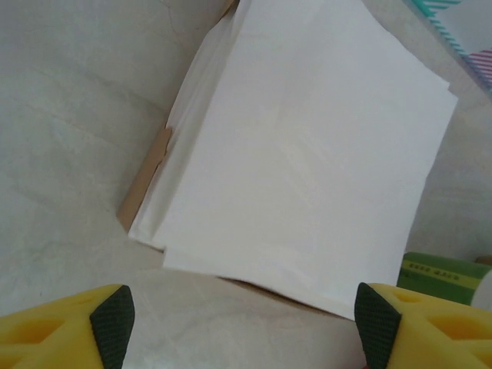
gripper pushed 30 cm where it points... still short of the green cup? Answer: no
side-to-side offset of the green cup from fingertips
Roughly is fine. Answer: Probably 19 cm to the right.
